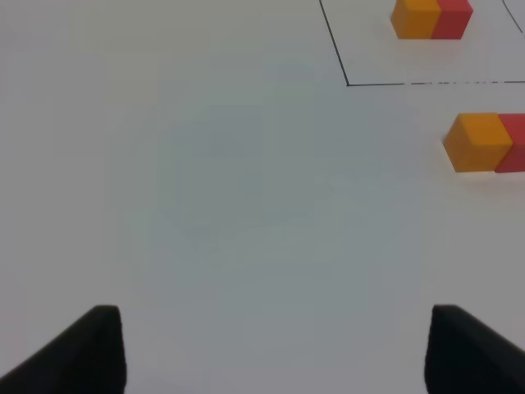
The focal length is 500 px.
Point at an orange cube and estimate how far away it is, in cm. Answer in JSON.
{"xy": [477, 142], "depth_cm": 37.0}
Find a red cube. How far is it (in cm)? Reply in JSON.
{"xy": [517, 142], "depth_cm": 36.8}
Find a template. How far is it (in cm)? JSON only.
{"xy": [431, 17], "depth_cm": 48.8}
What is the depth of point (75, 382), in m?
0.093
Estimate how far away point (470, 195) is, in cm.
37.2
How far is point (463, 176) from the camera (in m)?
0.384
